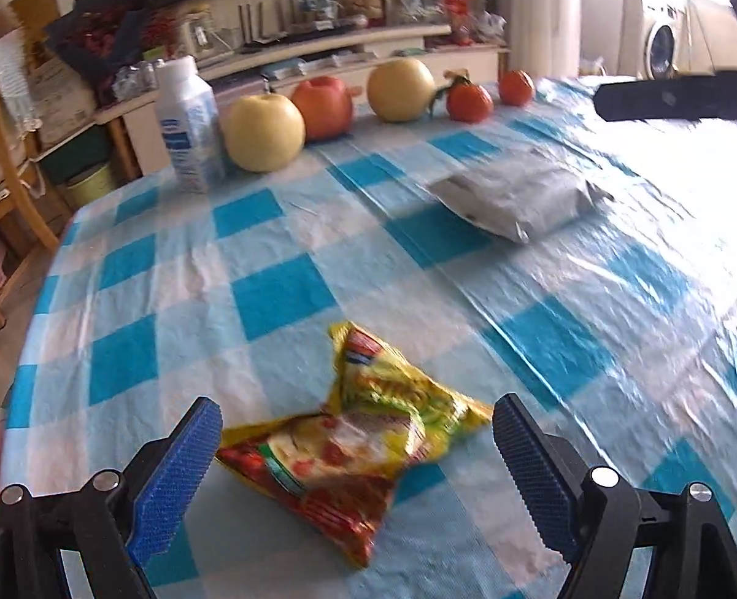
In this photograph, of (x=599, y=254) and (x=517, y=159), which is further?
(x=517, y=159)

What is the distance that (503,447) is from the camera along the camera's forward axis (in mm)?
102

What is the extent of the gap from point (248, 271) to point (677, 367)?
0.273 metres

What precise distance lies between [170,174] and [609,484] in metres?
0.475

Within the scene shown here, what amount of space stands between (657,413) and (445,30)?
5.552 ft

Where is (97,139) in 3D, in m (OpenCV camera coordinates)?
(-0.981, -0.586, 1.021)

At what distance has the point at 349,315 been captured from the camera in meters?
0.208

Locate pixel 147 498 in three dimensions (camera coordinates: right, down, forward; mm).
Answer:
(-47, 42, 62)

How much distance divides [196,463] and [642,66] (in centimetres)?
267.8

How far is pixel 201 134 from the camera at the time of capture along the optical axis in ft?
0.987

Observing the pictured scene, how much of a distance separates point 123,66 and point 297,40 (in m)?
0.664

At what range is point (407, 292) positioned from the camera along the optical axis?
21.6cm

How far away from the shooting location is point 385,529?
12.7 cm

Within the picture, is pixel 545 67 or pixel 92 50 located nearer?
pixel 92 50

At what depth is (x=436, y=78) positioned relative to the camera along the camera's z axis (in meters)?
1.435

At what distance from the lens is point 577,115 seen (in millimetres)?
416

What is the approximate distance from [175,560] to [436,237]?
0.239 meters

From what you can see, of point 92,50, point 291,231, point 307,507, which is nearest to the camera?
point 307,507

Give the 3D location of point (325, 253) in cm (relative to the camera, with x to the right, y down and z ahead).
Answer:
(-2.8, -3.1, 24.8)

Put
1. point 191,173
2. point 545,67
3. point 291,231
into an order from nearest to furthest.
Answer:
point 291,231 < point 191,173 < point 545,67

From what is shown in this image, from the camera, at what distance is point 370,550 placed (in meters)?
0.119

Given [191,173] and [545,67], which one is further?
[545,67]

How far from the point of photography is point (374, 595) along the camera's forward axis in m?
0.108
